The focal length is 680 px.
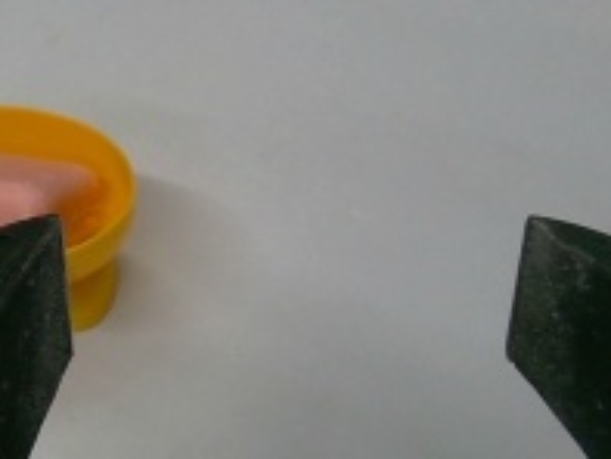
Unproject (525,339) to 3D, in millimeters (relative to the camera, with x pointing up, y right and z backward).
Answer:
(-17, 33, -107)

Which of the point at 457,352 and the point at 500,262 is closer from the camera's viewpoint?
the point at 457,352

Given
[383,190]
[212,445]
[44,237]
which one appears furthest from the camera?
[383,190]

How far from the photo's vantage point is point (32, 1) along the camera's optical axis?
15.77 inches

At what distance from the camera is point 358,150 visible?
309 millimetres

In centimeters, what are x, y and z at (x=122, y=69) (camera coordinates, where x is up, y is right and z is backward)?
(8.6, -9.9, -35.5)

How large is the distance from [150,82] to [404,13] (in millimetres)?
140

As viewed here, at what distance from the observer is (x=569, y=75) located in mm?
330

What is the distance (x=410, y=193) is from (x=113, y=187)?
0.12 meters

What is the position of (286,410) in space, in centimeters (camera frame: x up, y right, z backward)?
(-6.3, -0.7, -23.6)

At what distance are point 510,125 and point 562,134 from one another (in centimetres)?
2.2

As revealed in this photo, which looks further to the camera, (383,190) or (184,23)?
(184,23)

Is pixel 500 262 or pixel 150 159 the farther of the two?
pixel 150 159

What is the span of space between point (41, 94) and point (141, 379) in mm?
181

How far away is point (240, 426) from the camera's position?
0.23m

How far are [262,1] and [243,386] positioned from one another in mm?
234

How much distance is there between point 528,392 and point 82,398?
0.16 metres

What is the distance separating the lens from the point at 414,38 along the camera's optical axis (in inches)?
13.95

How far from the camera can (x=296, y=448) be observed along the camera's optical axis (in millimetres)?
228

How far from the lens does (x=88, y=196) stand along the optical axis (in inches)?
9.43

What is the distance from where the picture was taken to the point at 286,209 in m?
0.29

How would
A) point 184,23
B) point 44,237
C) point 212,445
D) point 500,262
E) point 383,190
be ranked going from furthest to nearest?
point 184,23, point 383,190, point 500,262, point 212,445, point 44,237

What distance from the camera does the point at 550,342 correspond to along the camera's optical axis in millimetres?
98
